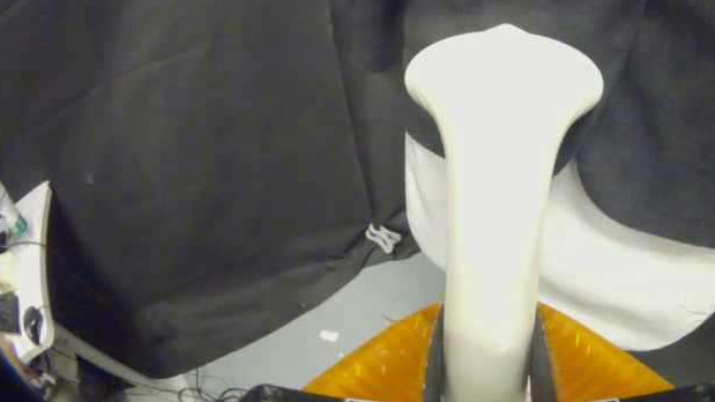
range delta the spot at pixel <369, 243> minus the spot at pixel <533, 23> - 126 cm
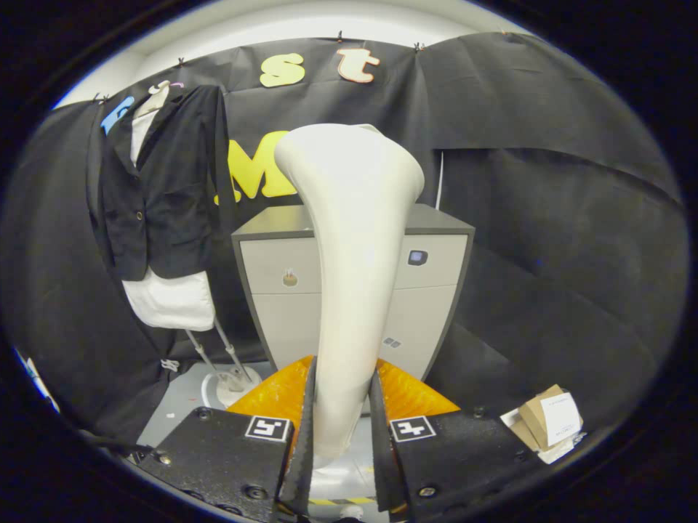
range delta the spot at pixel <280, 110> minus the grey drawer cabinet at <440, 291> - 17 cm
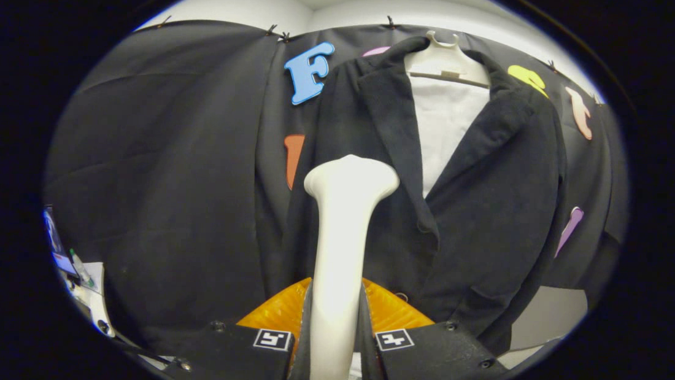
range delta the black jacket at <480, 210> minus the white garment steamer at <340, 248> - 6 cm
